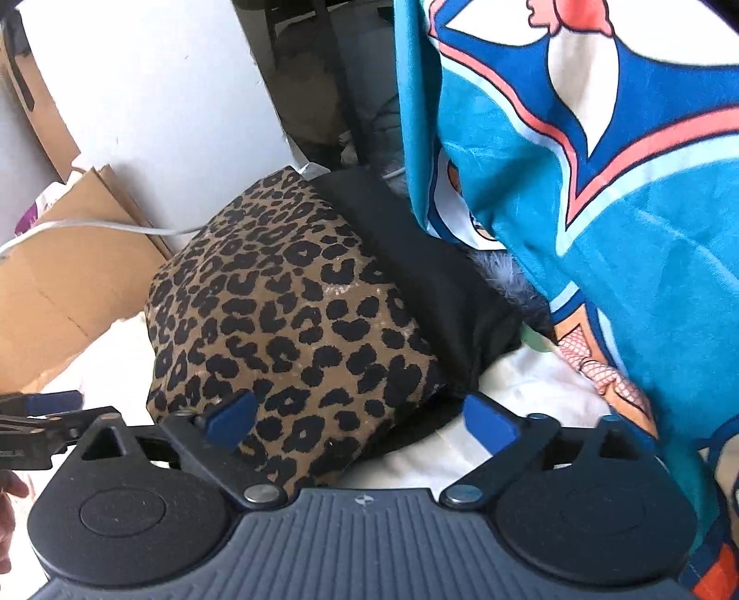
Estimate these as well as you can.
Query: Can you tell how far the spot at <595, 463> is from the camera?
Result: 59mm
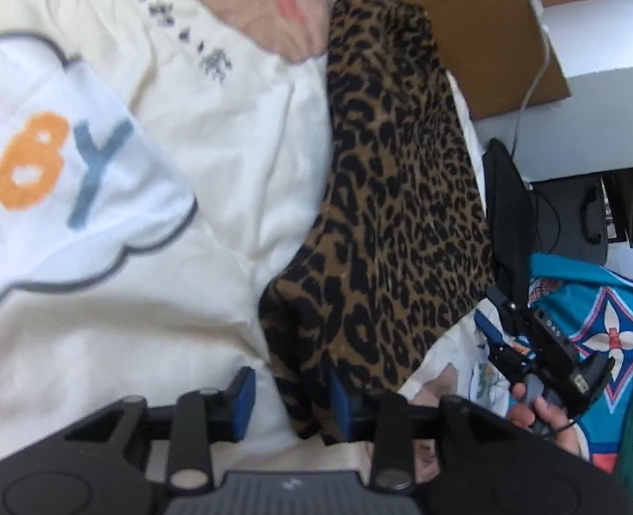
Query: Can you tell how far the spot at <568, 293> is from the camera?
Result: 560mm
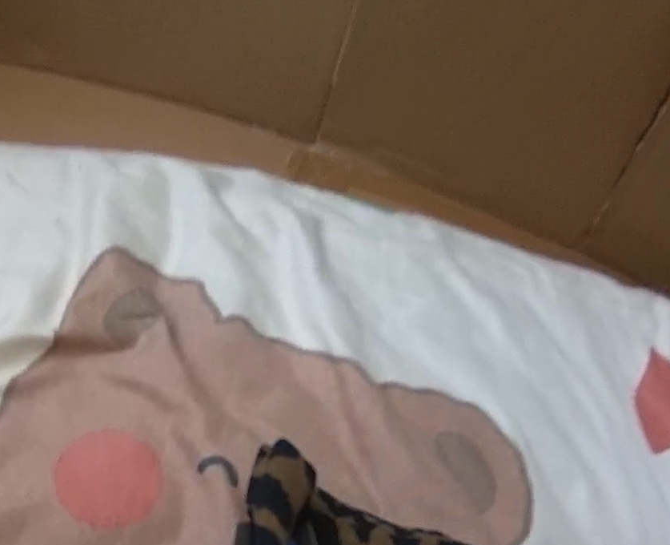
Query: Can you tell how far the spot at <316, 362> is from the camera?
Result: 236mm
